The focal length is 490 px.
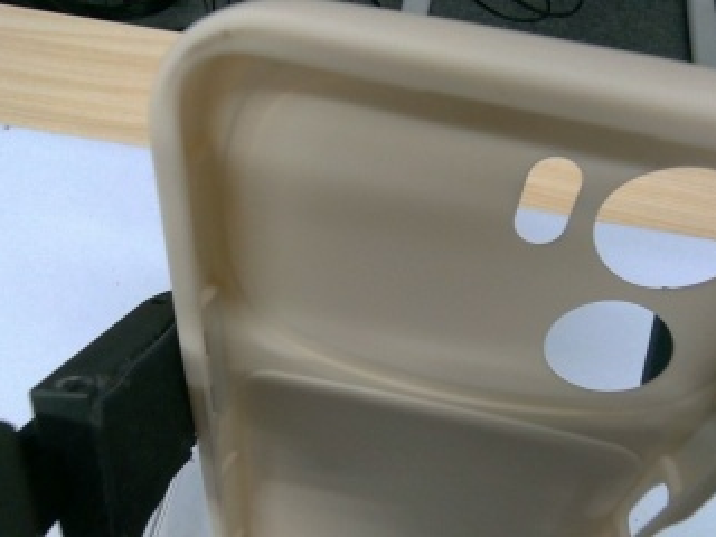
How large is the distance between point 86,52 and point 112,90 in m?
0.036

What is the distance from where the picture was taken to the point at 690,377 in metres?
0.068

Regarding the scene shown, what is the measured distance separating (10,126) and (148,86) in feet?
0.223

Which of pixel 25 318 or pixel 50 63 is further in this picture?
pixel 50 63

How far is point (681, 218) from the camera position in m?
0.243

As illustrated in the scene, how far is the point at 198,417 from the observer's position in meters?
0.081

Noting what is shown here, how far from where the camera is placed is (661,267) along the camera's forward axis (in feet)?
0.667

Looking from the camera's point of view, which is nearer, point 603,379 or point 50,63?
point 603,379

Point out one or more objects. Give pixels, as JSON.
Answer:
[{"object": "cream phone case", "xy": [468, 336]}]

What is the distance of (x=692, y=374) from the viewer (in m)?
0.068

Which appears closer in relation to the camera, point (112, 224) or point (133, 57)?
point (112, 224)

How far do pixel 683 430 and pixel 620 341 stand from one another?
0.423ft

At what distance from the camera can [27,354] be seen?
19.0cm

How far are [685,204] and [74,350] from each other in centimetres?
29.3

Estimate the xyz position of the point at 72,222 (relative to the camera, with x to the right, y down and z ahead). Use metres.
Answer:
(-0.122, -0.020, 0.214)

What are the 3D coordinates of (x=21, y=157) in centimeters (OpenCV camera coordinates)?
(-15.3, -5.1, 22.8)

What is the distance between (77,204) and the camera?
0.217 m

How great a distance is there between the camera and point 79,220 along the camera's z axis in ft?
0.703
